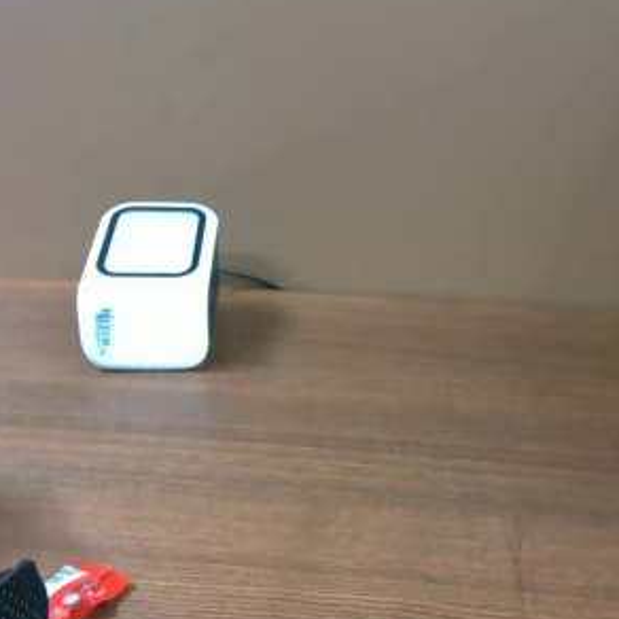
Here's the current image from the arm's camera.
Suppose the white scanner and the thin red packet @ (85, 586) traded spots. Would the white scanner then be farther from the camera than the thin red packet @ (85, 586)?
1: no 2: yes
1
Looking at a transparency of this image from the side where it reads correctly, is the white scanner to the right or left?
1: right 2: left
2
If one sentence says the thin red packet @ (85, 586) is not left of centre and another says the thin red packet @ (85, 586) is not right of centre, which sentence is correct, the first or the second?
1: the first 2: the second
2
Would rotating the camera to the right push the white scanner further from the centre of view?
1: no 2: yes
2
